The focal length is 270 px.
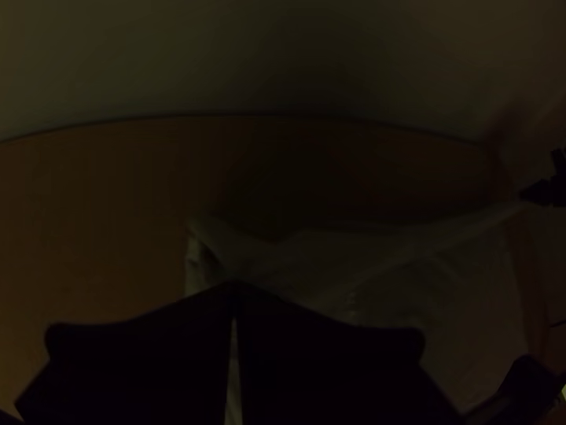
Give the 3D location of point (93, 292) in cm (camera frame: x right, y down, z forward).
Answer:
(-16.3, 7.2, 18.9)

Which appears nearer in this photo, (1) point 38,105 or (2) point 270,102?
(1) point 38,105

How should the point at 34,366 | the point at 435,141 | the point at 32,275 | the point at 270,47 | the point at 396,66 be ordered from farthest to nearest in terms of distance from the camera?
the point at 435,141 > the point at 396,66 > the point at 270,47 > the point at 32,275 > the point at 34,366

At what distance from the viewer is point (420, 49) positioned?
313 mm

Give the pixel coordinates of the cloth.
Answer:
[314, 260]

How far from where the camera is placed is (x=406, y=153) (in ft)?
1.393

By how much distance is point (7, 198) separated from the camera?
0.187 m

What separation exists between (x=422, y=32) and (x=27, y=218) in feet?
1.779

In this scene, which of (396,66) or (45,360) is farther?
(396,66)

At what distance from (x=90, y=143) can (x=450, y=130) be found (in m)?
0.702

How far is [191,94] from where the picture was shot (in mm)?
297

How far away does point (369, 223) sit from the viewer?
31.1cm

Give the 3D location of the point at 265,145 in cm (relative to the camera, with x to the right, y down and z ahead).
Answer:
(-2.0, -8.0, 32.3)

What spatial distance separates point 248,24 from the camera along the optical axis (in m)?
0.235

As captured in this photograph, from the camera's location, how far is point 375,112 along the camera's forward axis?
429mm

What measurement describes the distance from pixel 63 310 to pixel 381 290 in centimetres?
30.0

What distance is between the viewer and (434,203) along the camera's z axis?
15.38 inches

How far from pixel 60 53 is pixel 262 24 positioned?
218 mm
